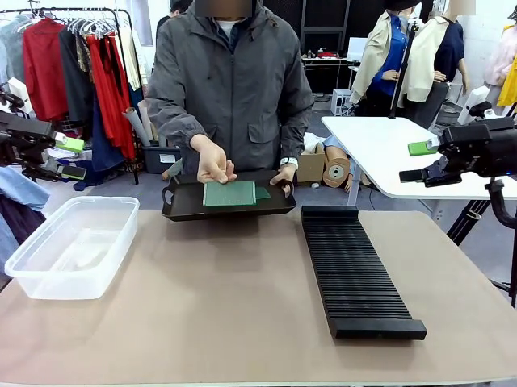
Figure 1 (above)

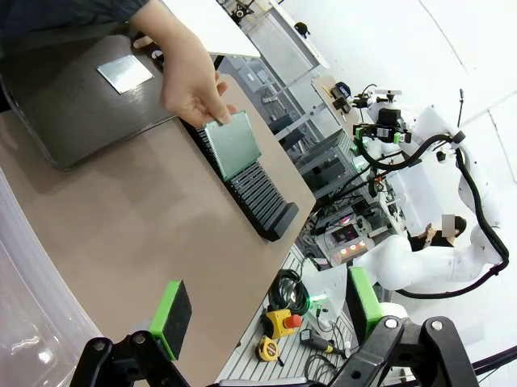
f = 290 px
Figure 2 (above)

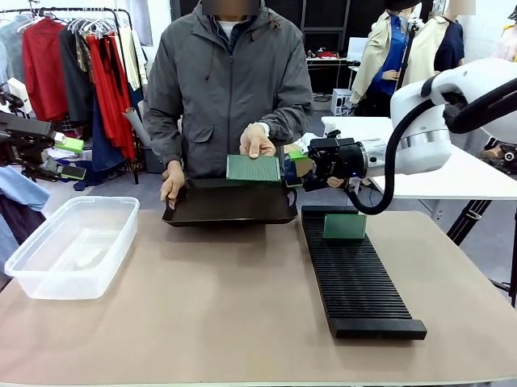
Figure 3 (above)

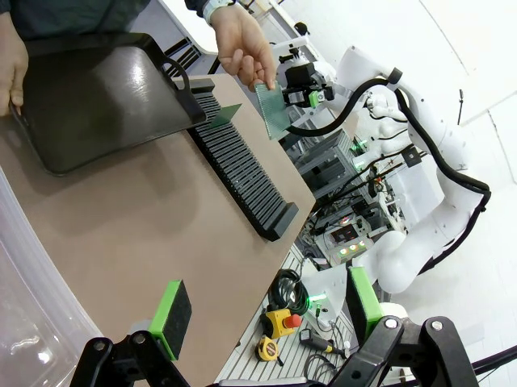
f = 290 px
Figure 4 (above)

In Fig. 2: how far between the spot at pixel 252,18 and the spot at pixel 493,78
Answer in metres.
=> 2.82
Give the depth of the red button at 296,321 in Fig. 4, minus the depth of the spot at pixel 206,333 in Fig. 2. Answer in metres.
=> 0.27
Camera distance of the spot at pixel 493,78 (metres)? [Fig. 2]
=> 2.31
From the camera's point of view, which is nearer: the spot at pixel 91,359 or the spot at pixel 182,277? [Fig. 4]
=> spot at pixel 91,359
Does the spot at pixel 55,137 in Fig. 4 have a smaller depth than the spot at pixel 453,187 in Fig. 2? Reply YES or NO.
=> YES
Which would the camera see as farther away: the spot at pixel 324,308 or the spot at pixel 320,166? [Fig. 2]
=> spot at pixel 320,166
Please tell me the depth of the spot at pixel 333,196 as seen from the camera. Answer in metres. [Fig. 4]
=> 2.94
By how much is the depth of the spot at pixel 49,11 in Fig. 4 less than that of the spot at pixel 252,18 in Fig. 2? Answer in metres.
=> 2.48
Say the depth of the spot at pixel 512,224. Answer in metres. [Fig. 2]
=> 2.35
